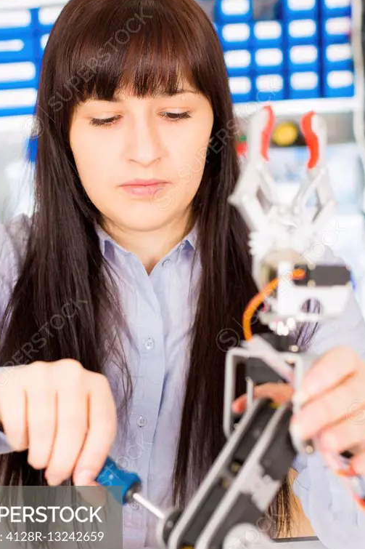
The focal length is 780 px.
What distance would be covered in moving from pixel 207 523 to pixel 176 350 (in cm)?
58

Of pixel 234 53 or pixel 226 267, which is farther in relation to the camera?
pixel 234 53

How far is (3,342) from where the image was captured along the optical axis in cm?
97

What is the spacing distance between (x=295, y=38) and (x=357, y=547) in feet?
5.80

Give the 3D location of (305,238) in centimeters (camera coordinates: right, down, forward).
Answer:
(7, -2, 47)

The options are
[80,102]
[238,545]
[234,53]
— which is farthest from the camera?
[234,53]

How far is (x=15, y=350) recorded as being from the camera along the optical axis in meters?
0.95

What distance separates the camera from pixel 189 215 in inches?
42.1

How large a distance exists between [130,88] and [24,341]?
329mm

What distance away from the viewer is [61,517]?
95 centimetres

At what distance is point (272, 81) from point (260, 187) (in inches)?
72.4

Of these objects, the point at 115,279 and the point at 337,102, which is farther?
the point at 337,102

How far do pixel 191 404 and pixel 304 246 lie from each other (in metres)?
0.51

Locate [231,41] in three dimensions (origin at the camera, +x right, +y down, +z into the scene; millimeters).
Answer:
(138, -653, 2213)

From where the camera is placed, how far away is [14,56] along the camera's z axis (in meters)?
2.19

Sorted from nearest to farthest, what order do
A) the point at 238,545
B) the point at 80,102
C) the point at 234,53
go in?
the point at 238,545, the point at 80,102, the point at 234,53

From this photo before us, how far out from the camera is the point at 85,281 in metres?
0.97

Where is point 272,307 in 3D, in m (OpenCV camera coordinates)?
(0.05, 0.02, 0.47)

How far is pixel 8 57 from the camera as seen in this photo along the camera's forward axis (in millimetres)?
2192

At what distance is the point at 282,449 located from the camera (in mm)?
468

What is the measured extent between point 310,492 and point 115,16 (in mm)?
561

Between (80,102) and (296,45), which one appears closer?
(80,102)

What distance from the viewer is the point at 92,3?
2.93 ft
